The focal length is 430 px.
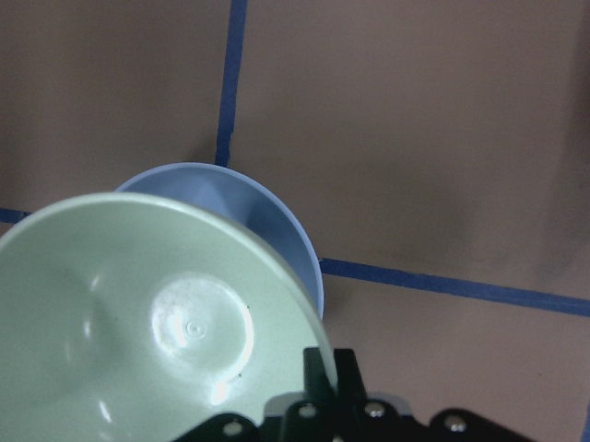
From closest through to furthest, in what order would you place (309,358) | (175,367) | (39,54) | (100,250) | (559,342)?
1. (309,358)
2. (100,250)
3. (175,367)
4. (559,342)
5. (39,54)

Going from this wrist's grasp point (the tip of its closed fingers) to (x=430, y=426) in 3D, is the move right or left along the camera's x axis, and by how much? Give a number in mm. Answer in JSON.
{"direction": "right", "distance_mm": 22}

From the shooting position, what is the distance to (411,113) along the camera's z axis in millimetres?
246

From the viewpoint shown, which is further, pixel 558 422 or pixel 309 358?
pixel 558 422

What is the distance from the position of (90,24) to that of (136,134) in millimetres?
74

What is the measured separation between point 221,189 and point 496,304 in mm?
173

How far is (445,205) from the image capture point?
0.249 m

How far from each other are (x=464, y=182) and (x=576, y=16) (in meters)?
0.104

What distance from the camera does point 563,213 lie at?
24.0 centimetres

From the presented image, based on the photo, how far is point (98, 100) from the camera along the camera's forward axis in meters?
0.273

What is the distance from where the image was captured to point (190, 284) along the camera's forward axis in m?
0.188

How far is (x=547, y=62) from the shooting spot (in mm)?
232

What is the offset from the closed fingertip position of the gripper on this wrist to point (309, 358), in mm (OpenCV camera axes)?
(-7, -10, -12)

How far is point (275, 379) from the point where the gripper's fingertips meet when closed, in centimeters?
2.9

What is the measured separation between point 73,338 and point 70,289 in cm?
2.1

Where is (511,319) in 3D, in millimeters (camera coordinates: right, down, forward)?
(126, 58, 251)

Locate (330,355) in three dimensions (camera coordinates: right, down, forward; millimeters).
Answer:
(11, 43, 137)

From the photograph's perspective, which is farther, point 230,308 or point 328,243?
point 328,243

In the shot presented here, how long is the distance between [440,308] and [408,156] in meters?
0.093

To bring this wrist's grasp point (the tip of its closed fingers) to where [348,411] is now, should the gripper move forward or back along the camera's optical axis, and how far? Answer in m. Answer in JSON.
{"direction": "back", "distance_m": 0.043}

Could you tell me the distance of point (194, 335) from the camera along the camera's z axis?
193 mm

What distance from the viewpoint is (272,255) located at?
14.5 centimetres

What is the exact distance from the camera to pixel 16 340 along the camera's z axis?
0.524ft

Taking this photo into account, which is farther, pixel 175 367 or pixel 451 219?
pixel 451 219

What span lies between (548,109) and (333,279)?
154 mm

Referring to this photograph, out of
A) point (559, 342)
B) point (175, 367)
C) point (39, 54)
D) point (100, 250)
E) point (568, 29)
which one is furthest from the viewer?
point (39, 54)

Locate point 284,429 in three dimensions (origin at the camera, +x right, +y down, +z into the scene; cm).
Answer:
(-0.3, 5.2, 10.7)
